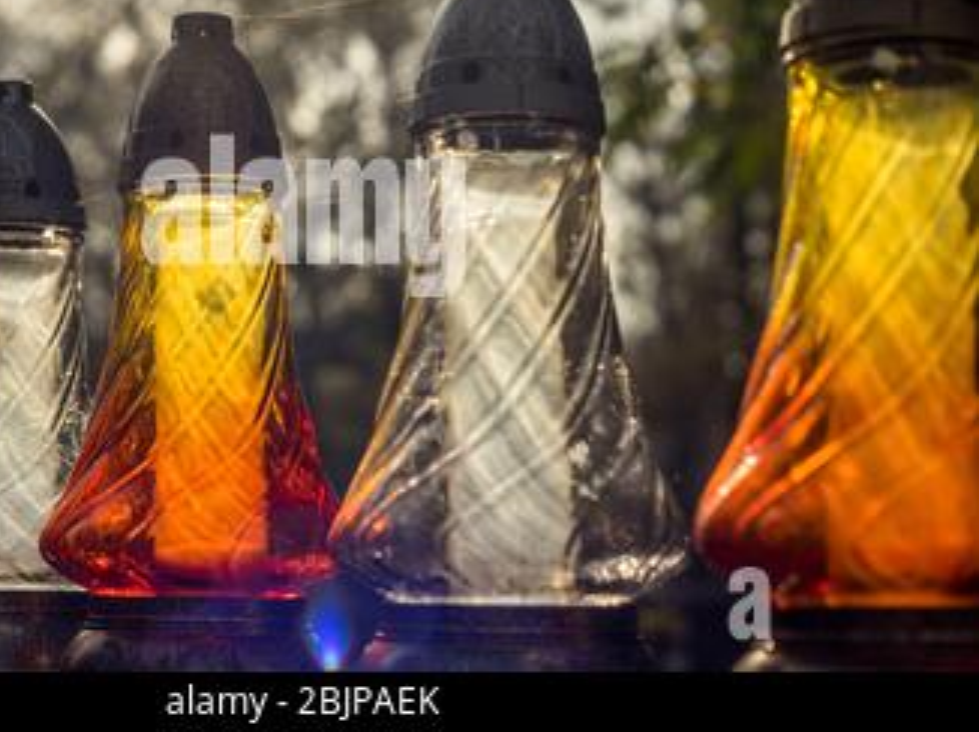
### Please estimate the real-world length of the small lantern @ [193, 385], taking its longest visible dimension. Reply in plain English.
Roughly 26.0 cm at its longest.

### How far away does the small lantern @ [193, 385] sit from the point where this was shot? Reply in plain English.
Maybe 109.1 cm.

